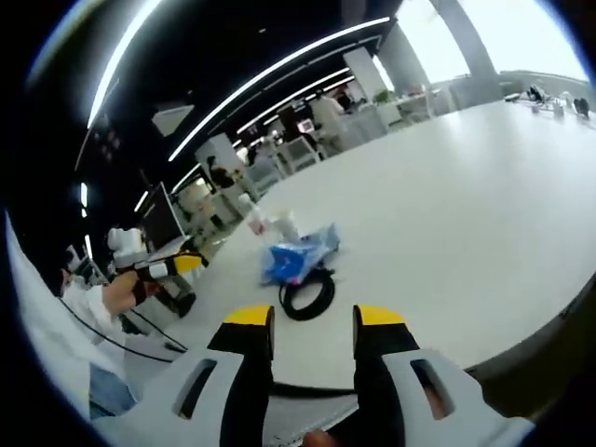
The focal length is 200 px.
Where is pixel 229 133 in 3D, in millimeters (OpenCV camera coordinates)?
(-2476, -2641, 5428)

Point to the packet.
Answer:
(298, 259)

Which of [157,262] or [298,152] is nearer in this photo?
[157,262]

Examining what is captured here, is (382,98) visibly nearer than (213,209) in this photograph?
Yes

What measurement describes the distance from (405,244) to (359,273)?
0.319ft

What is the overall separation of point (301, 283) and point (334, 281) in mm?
73

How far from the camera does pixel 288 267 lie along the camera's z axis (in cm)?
40.1

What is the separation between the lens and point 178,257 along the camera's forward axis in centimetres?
27.7

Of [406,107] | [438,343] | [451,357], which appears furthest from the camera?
[406,107]

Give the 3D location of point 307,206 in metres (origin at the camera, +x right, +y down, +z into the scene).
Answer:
(-0.003, -0.042, 0.708)

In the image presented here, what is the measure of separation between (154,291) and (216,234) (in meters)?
4.429

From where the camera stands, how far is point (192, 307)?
0.499 m

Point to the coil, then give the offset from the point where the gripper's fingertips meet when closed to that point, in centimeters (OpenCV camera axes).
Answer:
(307, 296), offset (-1.3, 8.6, 20.8)

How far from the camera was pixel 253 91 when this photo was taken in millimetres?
4584

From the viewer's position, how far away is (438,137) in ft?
2.104

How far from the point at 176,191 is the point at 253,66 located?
12.682 feet

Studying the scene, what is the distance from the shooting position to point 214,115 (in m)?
4.273

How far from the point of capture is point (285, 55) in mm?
3236

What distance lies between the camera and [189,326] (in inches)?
16.52
